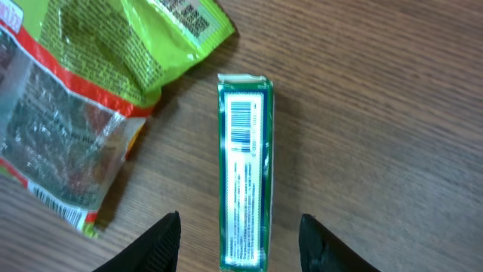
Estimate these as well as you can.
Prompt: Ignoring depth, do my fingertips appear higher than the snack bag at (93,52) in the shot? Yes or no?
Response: No.

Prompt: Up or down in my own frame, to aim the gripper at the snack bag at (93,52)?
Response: Up.

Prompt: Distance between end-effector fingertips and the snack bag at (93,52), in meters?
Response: roughly 0.105 meters

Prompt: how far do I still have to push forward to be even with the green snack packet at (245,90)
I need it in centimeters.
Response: Roughly 3.0 centimeters.

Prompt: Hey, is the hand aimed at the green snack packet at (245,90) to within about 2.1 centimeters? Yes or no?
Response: no

